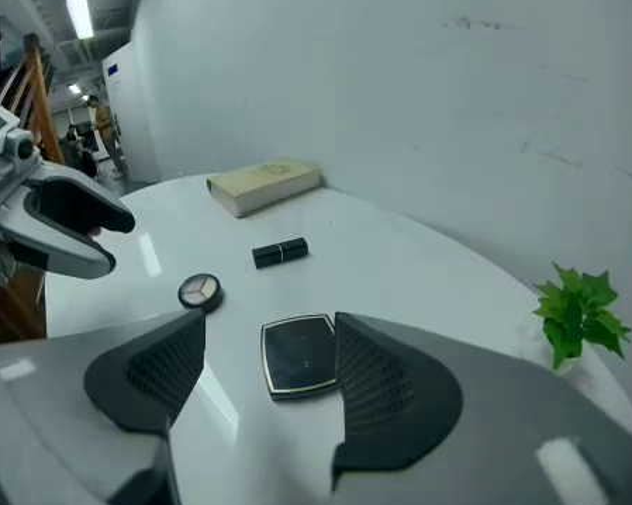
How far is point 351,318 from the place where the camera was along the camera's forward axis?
96mm

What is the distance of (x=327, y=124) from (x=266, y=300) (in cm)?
36.8

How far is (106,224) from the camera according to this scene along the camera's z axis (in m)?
0.142

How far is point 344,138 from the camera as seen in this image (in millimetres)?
392

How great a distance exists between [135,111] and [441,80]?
11.017 ft

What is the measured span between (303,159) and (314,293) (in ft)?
1.202

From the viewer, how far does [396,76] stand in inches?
10.58

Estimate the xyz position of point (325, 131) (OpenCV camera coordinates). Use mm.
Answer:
(29, -254, 409)

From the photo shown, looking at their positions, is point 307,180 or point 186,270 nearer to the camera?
point 186,270

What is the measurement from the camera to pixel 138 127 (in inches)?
74.85

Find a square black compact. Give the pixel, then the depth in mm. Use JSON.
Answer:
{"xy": [300, 356], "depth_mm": 173}

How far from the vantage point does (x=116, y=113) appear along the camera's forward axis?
180.1cm

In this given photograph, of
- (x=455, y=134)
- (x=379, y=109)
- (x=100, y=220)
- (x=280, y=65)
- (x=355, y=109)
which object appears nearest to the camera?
(x=100, y=220)

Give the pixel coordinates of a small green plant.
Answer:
(579, 311)

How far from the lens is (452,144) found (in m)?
0.278

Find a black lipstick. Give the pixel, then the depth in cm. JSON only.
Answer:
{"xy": [279, 252], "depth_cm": 27.3}

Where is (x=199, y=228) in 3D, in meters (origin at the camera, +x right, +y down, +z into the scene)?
(-0.207, -0.038, 0.339)

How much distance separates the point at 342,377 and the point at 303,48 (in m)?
0.530

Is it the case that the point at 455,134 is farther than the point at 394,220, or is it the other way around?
the point at 394,220

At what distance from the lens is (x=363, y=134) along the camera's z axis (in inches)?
14.22

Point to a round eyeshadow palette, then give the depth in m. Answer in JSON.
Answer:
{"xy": [199, 293], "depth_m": 0.215}
